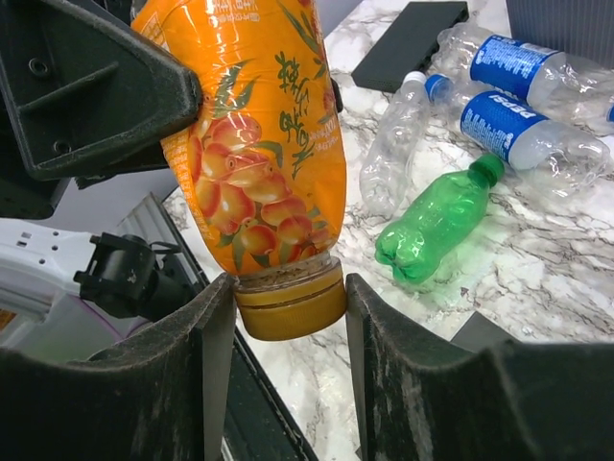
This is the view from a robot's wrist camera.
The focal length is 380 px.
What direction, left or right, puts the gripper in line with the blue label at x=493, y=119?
right
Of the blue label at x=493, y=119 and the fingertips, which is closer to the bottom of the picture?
the fingertips
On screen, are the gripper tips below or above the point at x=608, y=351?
above
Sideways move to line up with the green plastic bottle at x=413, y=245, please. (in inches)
3.9 in to the right
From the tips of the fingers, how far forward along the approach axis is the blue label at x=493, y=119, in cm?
24.1 cm
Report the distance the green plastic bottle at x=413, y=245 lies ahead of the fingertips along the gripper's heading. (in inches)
5.0 in
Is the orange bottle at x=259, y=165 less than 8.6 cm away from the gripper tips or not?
yes
